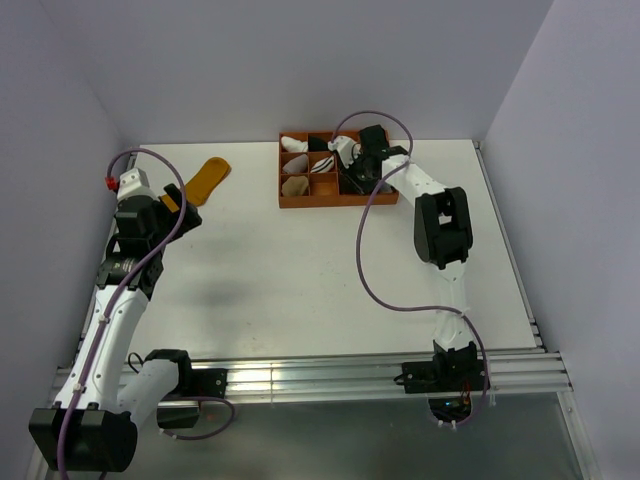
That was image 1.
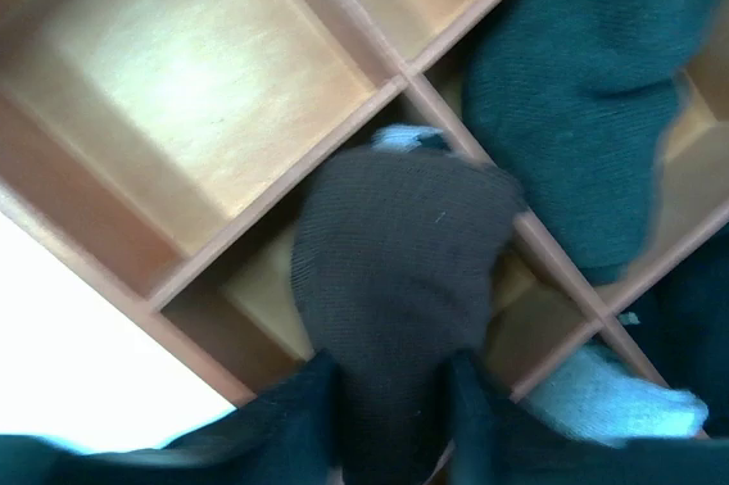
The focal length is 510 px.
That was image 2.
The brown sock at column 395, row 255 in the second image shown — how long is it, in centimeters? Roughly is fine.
7 cm
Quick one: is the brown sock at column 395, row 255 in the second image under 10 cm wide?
yes
